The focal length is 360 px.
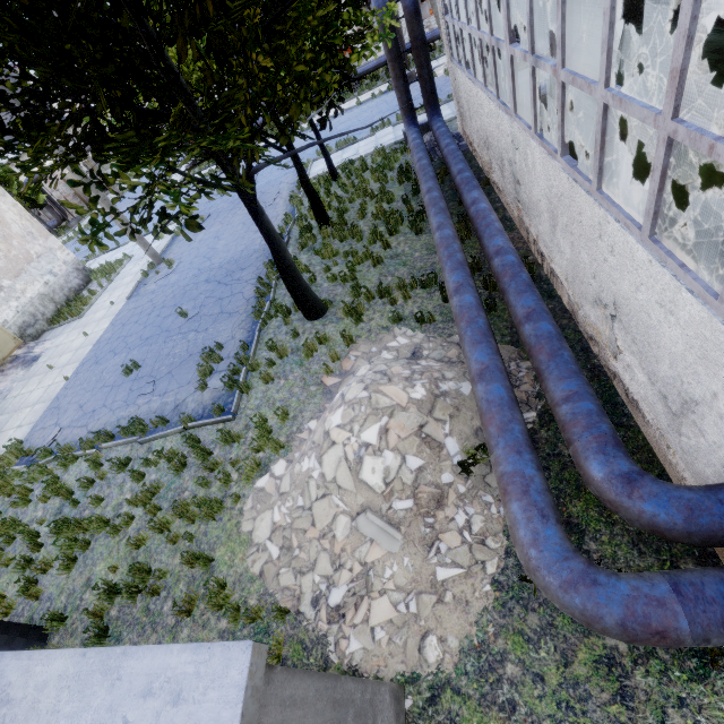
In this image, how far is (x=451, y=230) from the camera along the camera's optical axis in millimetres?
8547

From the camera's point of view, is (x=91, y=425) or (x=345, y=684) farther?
(x=91, y=425)

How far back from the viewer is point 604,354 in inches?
237

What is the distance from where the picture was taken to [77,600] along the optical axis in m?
7.14

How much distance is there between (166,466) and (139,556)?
6.58ft

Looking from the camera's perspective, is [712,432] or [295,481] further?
[295,481]

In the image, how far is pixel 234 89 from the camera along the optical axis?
4812 mm

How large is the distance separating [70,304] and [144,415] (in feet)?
48.6

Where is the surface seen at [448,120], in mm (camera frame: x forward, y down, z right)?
(17109, -11415, 4090)

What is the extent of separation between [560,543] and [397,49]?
16.4 m

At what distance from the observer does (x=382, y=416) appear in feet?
19.9

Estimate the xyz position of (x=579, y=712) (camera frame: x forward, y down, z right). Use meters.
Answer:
(3.82, 3.69, 2.30)

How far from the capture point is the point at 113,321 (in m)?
16.4

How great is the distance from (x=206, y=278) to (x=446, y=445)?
44.6 ft

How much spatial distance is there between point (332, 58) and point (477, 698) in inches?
486

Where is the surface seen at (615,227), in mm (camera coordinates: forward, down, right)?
(4562, -1690, 3201)

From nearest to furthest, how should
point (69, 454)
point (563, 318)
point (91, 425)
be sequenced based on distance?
point (563, 318)
point (69, 454)
point (91, 425)

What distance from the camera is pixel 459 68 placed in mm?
12172

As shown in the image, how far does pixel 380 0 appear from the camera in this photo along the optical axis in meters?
12.5

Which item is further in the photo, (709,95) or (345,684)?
(709,95)

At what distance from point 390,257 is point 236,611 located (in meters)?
9.44

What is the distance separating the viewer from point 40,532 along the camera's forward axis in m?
8.86

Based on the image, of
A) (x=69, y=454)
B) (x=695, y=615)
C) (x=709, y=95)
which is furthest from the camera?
(x=69, y=454)
